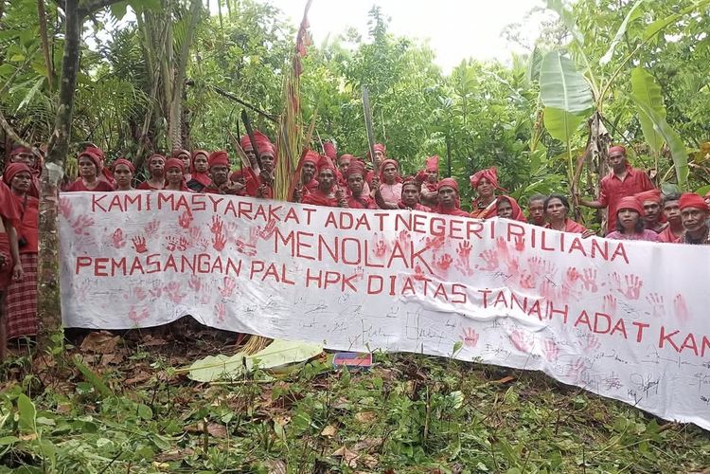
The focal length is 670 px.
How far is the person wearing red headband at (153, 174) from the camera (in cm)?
550.8
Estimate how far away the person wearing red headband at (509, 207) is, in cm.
547.7
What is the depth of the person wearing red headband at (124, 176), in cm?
535.5
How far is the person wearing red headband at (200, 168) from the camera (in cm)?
612.9
